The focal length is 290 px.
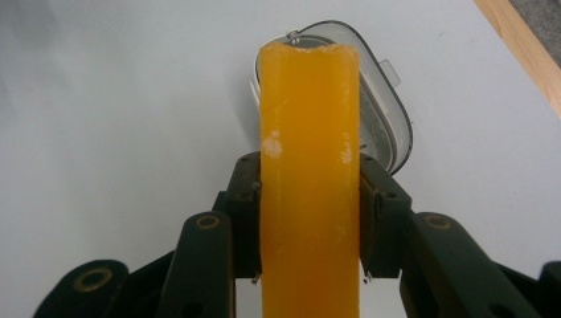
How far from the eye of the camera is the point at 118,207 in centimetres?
22.1

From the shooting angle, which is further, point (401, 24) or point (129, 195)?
point (401, 24)

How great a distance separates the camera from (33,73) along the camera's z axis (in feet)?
0.797

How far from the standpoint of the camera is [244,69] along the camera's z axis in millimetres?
255

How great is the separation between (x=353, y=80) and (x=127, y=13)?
26.3 centimetres

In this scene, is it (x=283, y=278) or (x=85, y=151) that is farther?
(x=85, y=151)

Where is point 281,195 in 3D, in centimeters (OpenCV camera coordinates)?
(0.0, 1.1, 8.4)

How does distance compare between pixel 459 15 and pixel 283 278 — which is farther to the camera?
pixel 459 15

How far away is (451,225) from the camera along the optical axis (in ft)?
0.225

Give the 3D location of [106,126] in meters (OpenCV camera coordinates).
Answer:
(-0.143, -0.026, 0.236)

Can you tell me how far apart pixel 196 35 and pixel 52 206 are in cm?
18.3

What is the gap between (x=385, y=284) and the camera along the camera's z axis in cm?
21.9

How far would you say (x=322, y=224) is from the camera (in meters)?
0.083

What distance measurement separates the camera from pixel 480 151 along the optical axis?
24.9 centimetres

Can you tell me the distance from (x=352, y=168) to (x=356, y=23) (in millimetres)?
236

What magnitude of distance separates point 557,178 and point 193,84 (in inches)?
12.81

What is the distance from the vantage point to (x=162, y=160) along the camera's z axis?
0.760 feet

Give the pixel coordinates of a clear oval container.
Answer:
(389, 125)
